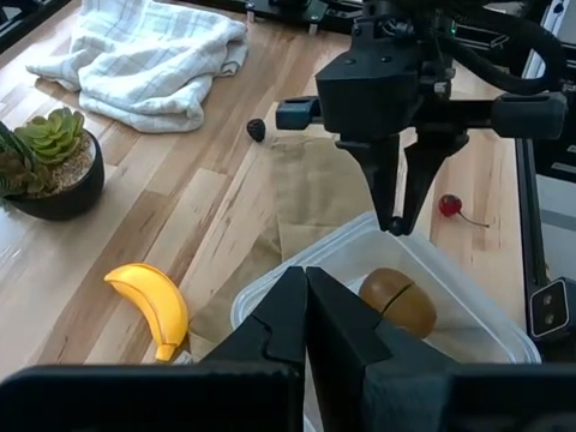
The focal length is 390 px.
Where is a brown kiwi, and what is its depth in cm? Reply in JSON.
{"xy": [390, 293], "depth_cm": 31.8}
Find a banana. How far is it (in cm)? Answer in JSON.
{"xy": [141, 282], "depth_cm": 33.5}
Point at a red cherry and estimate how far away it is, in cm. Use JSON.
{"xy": [449, 203], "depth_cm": 41.9}
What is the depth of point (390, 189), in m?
0.268
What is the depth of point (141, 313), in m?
0.349
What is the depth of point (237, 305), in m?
0.280
